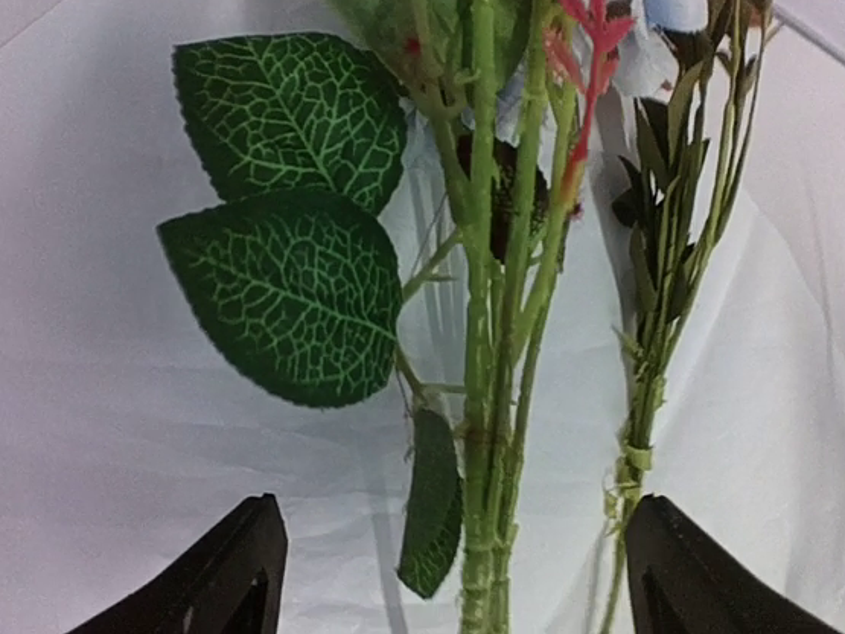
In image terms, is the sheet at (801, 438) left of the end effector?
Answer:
nope
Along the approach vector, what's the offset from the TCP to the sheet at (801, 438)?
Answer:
10.7 cm
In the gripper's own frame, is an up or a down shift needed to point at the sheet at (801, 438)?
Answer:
down
